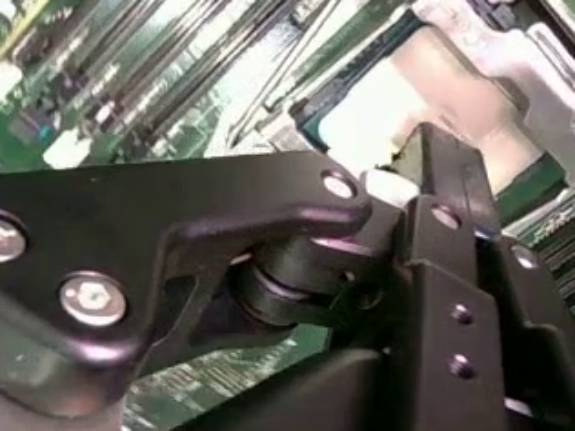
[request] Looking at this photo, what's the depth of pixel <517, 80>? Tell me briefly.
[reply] Along the camera's viewing axis, pixel <517, 80> is 0.150 m out.
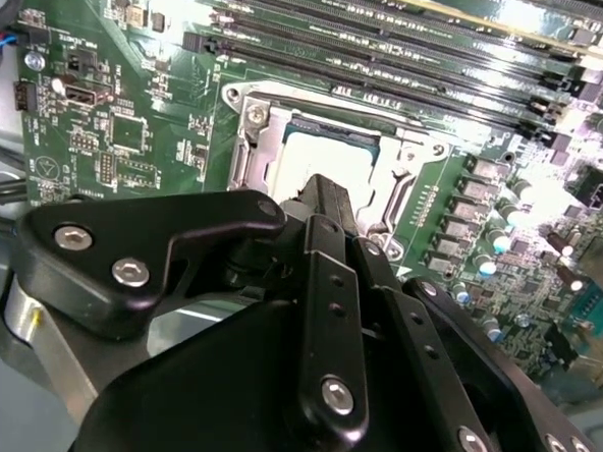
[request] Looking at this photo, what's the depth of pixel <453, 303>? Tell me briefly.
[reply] Along the camera's viewing axis, pixel <453, 303> is 0.124 m out.
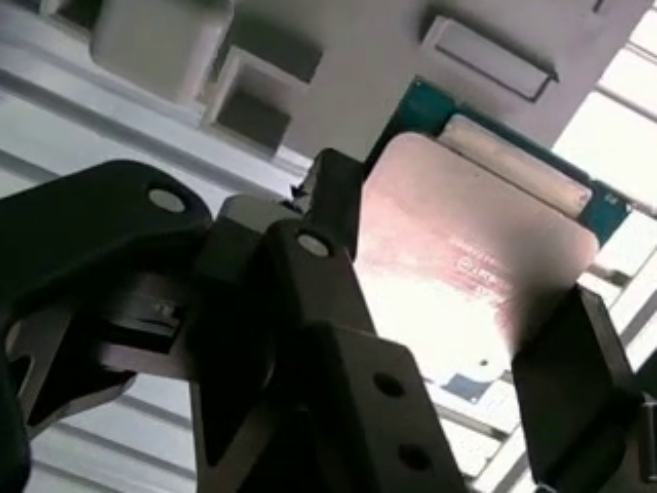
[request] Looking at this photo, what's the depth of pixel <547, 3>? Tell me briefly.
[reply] Along the camera's viewing axis, pixel <547, 3> is 0.329 m out.
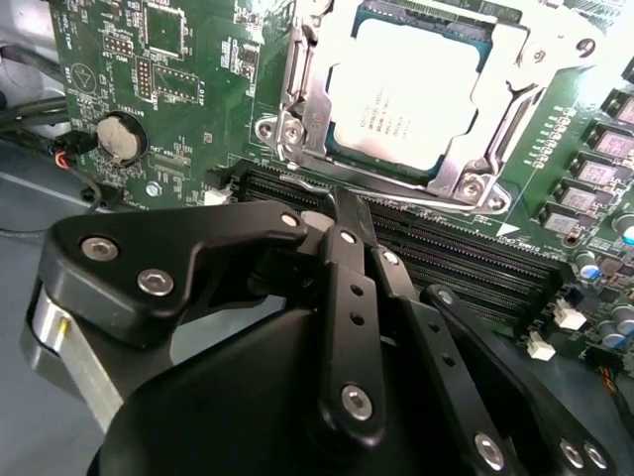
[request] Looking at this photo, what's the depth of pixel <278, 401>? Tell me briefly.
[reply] Along the camera's viewing axis, pixel <278, 401> is 0.068 m out.
